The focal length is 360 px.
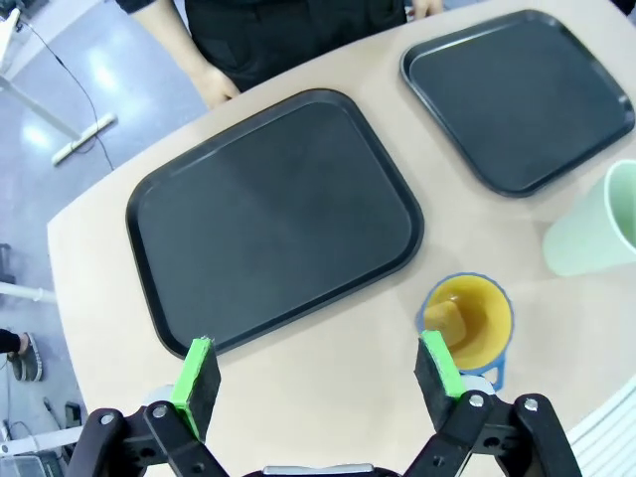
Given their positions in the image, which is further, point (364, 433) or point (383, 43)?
point (383, 43)

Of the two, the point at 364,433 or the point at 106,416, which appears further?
the point at 364,433

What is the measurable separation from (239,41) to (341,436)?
550 millimetres

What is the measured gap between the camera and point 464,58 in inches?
17.48

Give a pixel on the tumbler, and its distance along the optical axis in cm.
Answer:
(596, 225), 24.2 cm

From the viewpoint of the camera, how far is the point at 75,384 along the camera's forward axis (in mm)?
1363

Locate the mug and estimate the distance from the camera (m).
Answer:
[466,318], 0.350 m

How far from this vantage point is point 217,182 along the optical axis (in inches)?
17.87

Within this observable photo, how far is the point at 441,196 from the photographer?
40.6cm

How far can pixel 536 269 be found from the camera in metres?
0.367

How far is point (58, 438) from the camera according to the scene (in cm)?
97.2

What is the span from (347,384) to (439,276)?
157mm

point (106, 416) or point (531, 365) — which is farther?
point (531, 365)

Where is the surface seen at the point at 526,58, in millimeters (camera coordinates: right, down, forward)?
(319, -285, 430)

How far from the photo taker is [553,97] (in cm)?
40.9

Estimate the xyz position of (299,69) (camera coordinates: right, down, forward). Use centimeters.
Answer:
(-2.5, -25.8, 48.5)

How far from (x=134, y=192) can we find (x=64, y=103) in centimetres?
217.1

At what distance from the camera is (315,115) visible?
455 millimetres

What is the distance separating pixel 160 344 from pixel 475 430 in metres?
0.423
